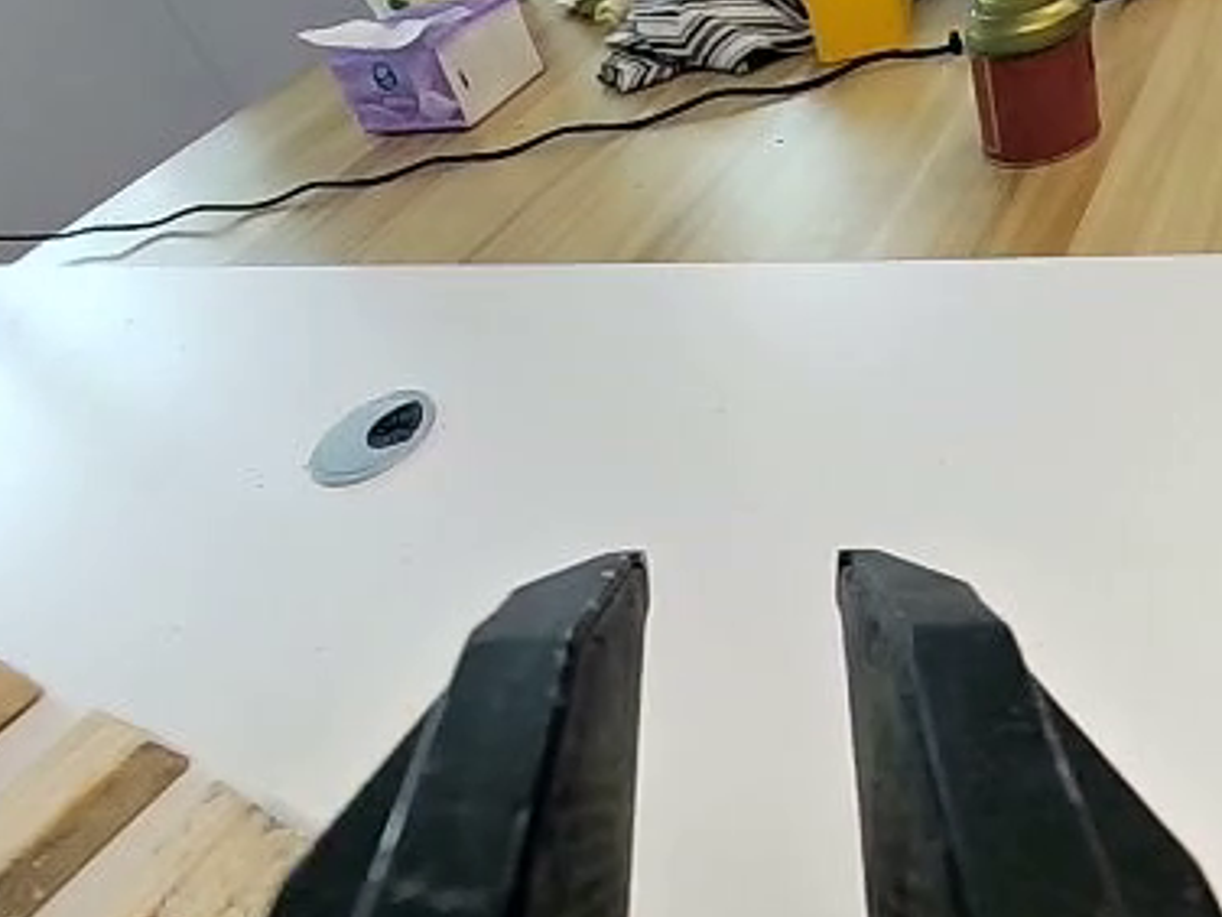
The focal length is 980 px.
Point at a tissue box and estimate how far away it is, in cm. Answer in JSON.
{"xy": [427, 69], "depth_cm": 70.6}
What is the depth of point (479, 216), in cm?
62.1
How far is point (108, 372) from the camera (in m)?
0.599
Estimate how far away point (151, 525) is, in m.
0.449
